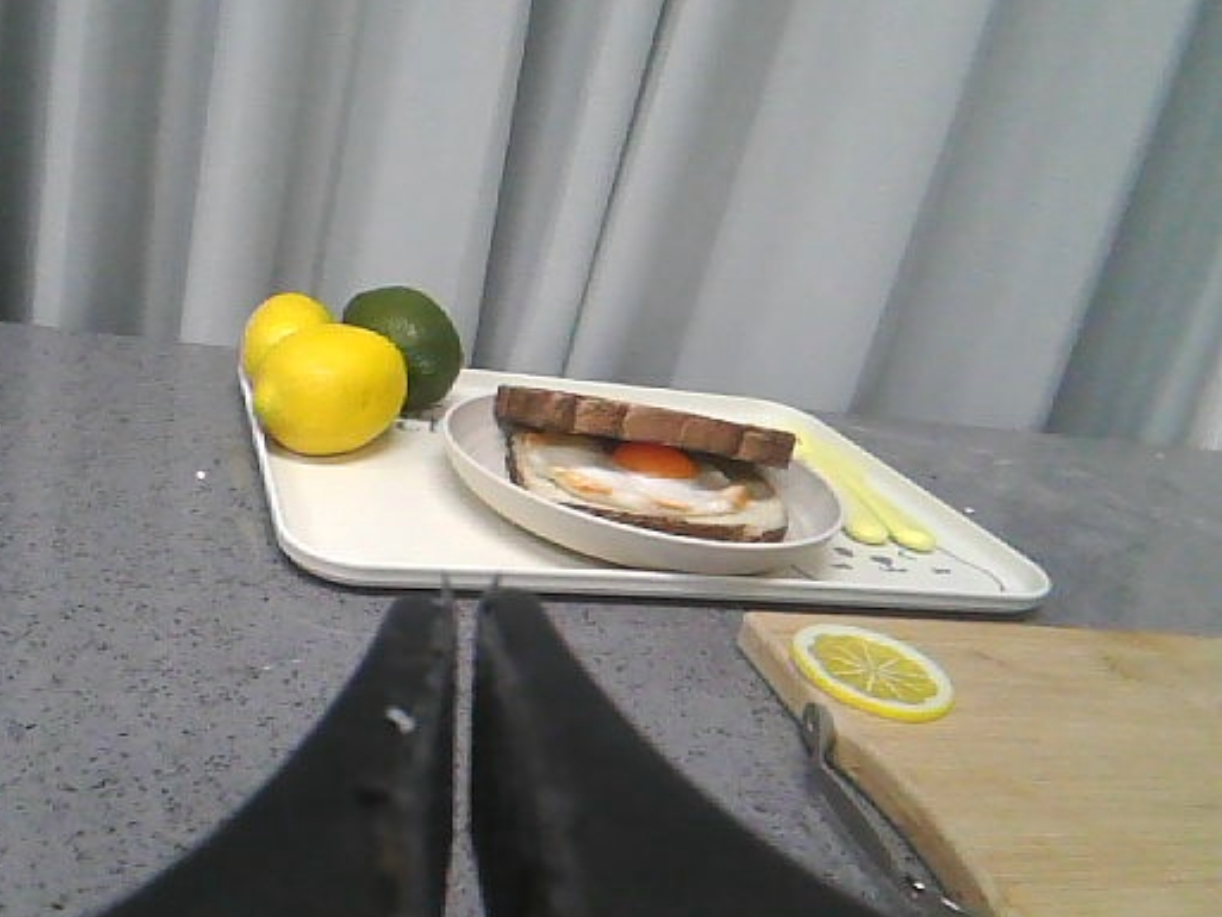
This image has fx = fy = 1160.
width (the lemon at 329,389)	7.7 centimeters
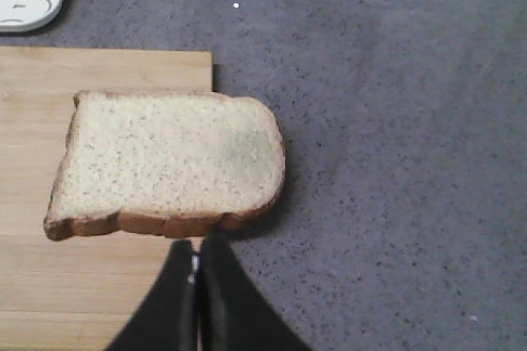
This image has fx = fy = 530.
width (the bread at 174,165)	13.5 centimeters
